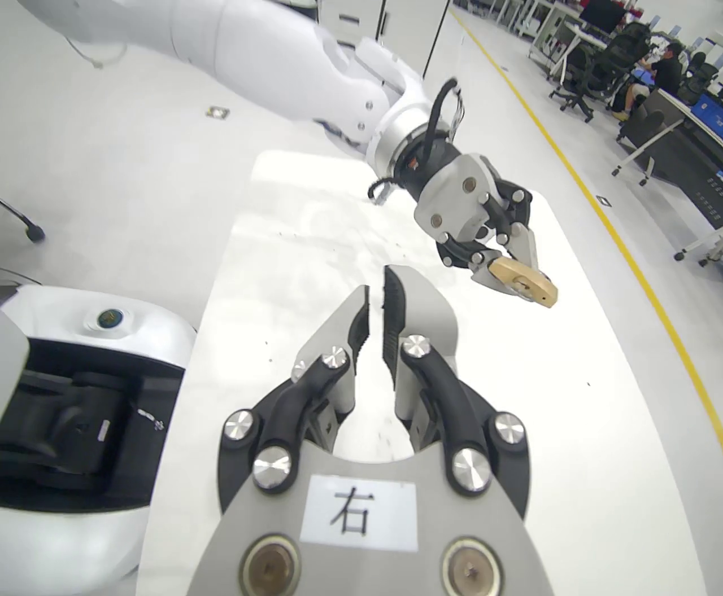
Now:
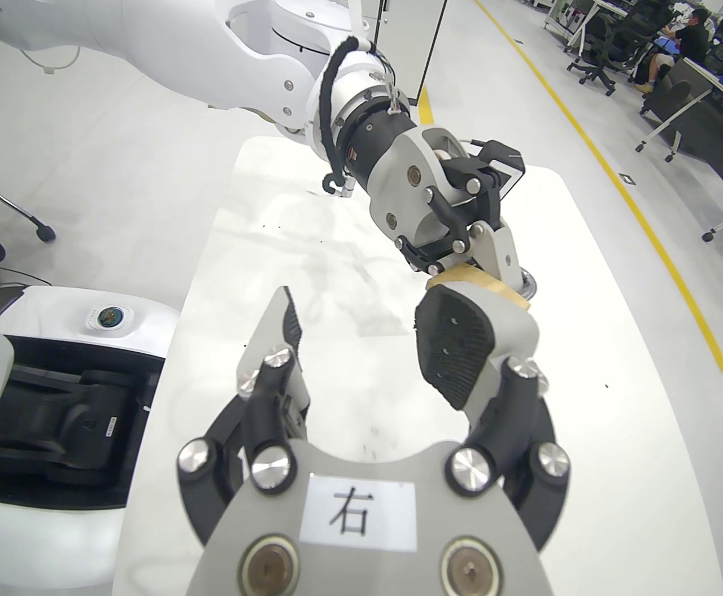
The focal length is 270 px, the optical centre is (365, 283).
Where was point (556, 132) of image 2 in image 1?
[538, 156]
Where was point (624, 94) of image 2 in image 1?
[602, 121]
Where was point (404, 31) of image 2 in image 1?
[399, 54]
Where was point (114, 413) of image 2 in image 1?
[107, 417]
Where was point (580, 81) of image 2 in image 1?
[561, 108]
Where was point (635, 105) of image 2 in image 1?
[611, 132]
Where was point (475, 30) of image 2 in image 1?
[464, 56]
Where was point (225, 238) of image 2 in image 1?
[244, 244]
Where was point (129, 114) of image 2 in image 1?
[125, 117]
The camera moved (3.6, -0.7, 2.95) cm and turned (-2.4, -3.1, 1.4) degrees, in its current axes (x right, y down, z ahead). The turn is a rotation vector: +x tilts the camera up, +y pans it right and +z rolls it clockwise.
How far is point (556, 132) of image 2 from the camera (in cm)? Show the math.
Match in image 1: (538, 156)
Lens distortion: small
Without the rotation = (538, 156) rotated by (2.4, 3.1, -1.4) degrees = (560, 132)
Disparity in x = 560 - 556 = 4 px, too small to triangulate
Depth ≈ 219.7 cm
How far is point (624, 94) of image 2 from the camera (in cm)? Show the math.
Match in image 1: (602, 121)
Lens distortion: too large to triangulate
Depth ≈ 308.3 cm
